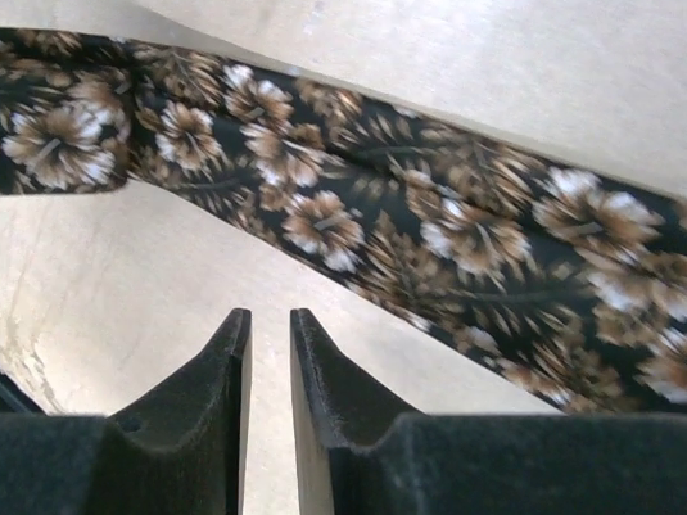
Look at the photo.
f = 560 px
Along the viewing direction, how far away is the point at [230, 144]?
18 cm
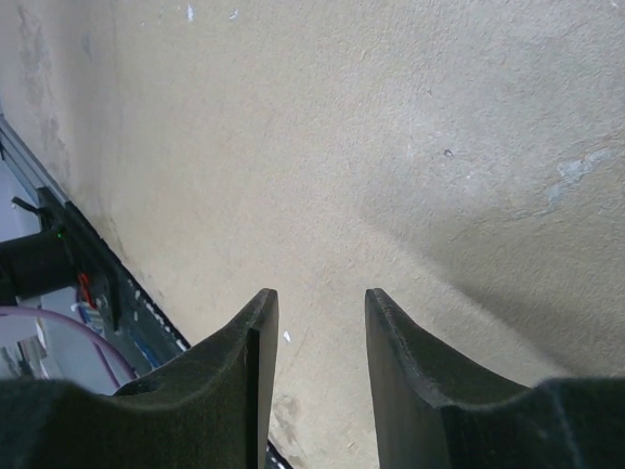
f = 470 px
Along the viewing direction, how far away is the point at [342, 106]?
17 cm
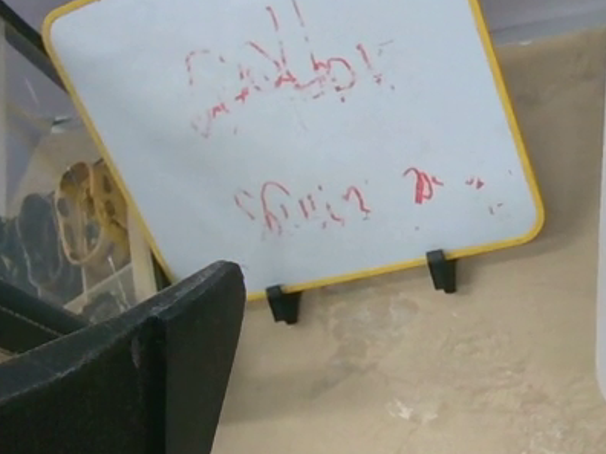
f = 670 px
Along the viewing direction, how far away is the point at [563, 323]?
46 cm
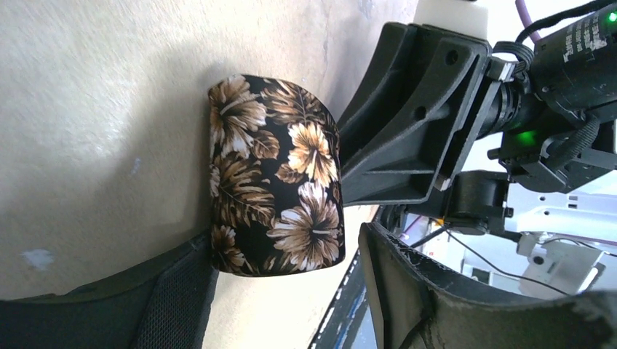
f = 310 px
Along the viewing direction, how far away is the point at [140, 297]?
7 cm
